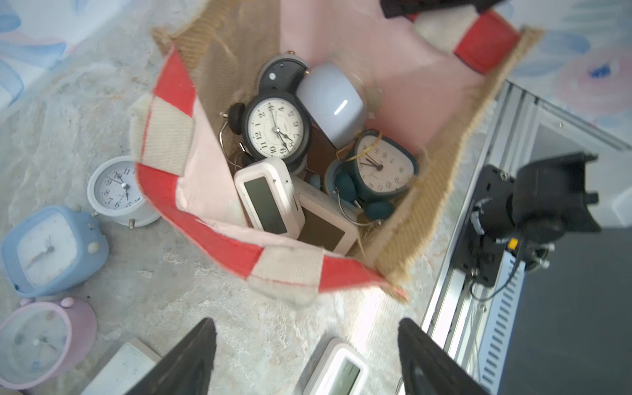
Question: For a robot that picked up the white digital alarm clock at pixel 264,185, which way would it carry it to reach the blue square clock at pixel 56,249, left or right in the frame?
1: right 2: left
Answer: 2

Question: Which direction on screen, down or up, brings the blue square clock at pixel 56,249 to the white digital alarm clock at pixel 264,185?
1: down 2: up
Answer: 2

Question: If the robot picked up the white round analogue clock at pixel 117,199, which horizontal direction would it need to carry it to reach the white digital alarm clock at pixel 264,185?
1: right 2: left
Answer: 1

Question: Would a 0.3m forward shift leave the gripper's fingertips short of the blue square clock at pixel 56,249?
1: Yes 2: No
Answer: 2

